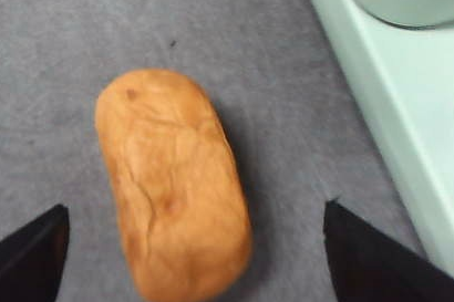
Query: From the tips of the fingers, how far forward along the approach axis is the potato? Roughly is fine.
Result: 48 mm
